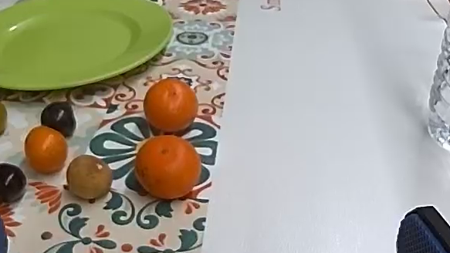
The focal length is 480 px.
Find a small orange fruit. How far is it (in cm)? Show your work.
Pixel: (167, 163)
Edge pixels: (136, 156), (198, 177)
Apparent span = √((198 − 136)² + (177 − 156)²) = 65 px
Actual span ≈ 4.0 cm
Depth = focal length × actual span ÷ apparent span = 480 × 4.0 ÷ 65 = 29.5 cm
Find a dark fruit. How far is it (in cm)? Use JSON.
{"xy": [4, 181], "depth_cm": 27.3}
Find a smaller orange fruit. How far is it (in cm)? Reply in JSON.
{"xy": [42, 146], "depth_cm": 29.9}
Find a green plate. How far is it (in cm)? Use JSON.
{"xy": [69, 38], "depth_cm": 48.2}
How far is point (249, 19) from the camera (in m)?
0.535
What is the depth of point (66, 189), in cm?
29.8
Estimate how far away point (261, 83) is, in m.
0.413
